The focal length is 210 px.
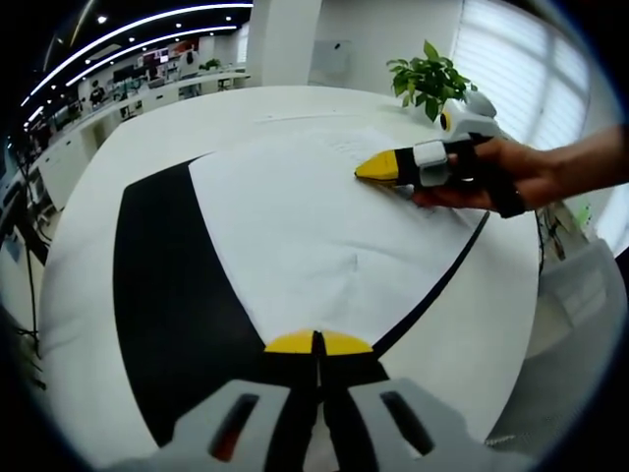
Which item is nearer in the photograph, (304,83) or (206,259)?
(206,259)

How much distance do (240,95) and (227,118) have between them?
1.111 ft

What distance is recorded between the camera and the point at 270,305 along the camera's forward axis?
0.131 meters

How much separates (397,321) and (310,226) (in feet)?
0.349

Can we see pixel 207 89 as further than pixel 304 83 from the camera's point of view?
Yes

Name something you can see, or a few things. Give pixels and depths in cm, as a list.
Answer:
- blank page [295, 216]: 18.8 cm
- black cover [166, 284]: 12.8 cm

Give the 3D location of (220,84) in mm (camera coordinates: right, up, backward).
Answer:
(-2218, 3504, -3441)

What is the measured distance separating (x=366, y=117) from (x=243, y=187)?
1.553 ft

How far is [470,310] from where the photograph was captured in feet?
0.473

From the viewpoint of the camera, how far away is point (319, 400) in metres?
0.093

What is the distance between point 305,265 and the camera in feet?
0.506

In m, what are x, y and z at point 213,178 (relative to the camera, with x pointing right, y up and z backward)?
(-0.124, 0.069, -0.221)

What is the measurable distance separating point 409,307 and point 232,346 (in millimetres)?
126

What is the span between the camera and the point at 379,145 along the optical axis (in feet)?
1.109

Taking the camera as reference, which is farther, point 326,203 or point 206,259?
point 326,203

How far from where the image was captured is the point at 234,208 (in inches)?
7.43

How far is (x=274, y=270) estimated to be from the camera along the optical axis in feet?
0.489

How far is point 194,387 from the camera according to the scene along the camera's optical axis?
85mm
